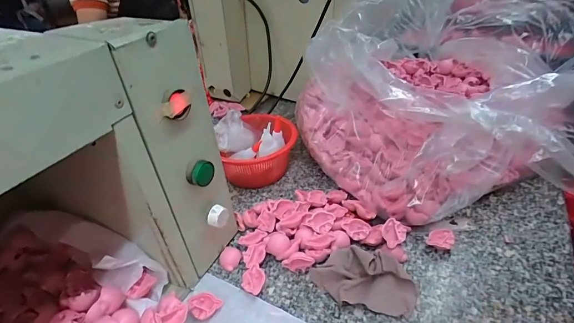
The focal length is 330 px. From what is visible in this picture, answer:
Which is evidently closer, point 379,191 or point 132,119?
point 132,119

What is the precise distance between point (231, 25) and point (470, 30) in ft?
1.585

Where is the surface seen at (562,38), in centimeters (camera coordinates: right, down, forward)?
(51.6, -23.1, 61.7)

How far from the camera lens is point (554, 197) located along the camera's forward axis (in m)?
0.476

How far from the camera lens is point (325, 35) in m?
0.540

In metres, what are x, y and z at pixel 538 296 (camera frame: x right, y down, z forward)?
(0.274, 0.146, 0.359)

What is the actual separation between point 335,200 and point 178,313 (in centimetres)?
25.4

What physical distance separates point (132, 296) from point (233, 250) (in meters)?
0.125

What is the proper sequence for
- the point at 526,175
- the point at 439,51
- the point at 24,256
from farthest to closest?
the point at 439,51
the point at 526,175
the point at 24,256

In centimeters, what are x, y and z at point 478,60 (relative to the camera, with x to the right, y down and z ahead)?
(35.1, -18.5, 60.6)

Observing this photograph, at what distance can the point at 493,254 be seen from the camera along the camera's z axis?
0.406 meters

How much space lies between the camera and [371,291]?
0.368 metres

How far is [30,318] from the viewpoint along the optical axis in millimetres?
341

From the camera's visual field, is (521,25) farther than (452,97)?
Yes

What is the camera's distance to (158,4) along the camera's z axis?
122.9 cm

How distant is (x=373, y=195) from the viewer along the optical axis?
1.506ft

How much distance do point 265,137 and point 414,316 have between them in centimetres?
30.7

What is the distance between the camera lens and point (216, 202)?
15.29 inches

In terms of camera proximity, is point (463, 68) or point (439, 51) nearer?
point (463, 68)

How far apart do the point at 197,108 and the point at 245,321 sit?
0.233 m

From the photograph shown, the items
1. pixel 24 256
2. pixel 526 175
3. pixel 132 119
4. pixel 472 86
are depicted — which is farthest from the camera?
pixel 472 86

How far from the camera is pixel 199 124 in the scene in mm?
332

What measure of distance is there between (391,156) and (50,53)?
419mm
